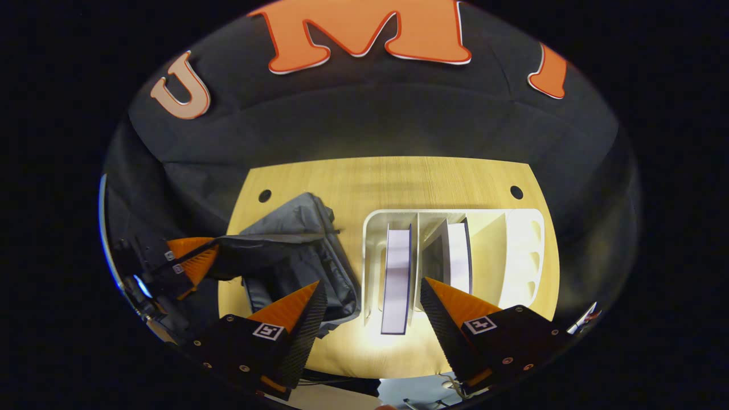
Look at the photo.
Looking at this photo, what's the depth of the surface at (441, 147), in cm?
around 48.1 cm
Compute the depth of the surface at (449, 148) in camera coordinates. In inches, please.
around 19.2 in
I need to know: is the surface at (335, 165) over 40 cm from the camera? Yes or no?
yes
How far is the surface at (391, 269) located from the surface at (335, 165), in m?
around 0.470 m
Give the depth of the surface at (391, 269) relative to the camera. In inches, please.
around 8.2 in
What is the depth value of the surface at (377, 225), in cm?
around 32.0 cm
